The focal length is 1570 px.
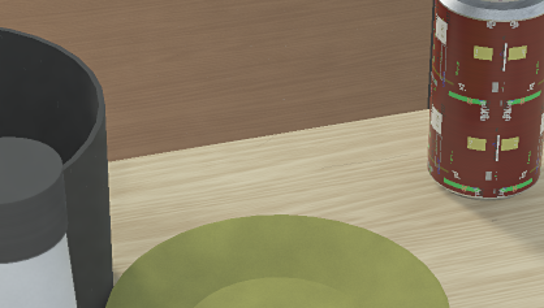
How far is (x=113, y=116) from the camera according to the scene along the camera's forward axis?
2181 mm

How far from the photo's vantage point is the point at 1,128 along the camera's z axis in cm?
87.1

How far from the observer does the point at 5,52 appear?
0.84 m

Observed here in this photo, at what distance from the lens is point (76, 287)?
0.76m

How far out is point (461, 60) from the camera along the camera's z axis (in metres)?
0.86

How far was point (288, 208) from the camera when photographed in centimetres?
89.7

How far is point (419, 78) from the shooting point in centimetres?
226.3

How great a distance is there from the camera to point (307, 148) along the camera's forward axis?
3.121 ft

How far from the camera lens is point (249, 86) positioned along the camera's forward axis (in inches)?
88.55
